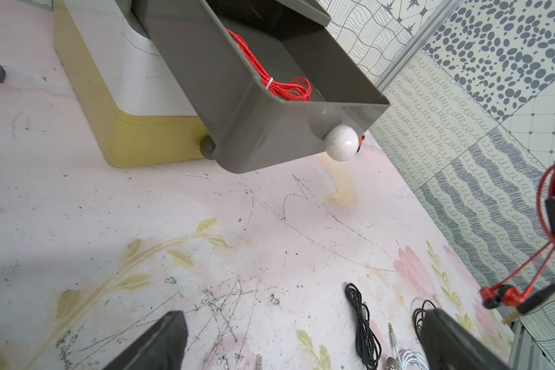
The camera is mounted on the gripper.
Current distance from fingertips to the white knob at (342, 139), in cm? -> 13.8 cm
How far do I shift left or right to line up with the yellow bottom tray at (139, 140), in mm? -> left by 166 mm
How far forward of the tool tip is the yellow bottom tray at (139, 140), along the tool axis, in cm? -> 18.1 cm
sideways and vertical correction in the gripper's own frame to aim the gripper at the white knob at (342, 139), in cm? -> right by 3.1 cm, up by 2.6 cm
